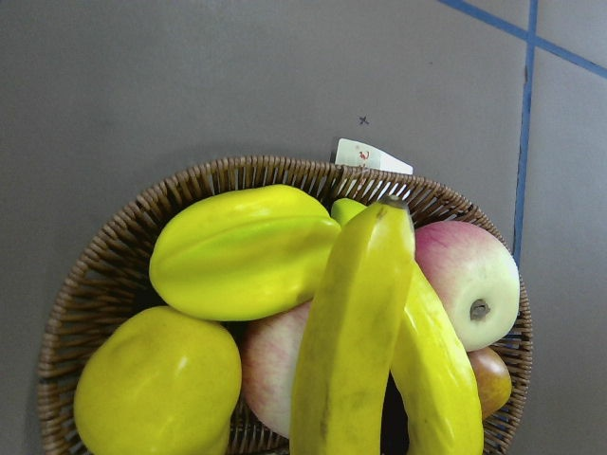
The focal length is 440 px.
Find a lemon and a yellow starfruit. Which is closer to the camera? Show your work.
Lemon: at (156, 384), depth ≈ 18.9 cm
Yellow starfruit: at (241, 251), depth ≈ 21.2 cm
Compare the depths: 18.9 < 21.2
Closer to the camera: lemon
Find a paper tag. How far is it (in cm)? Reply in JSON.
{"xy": [373, 156], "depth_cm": 31.5}
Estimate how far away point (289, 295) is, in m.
0.224
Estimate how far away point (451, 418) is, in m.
0.219
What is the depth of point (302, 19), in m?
0.311
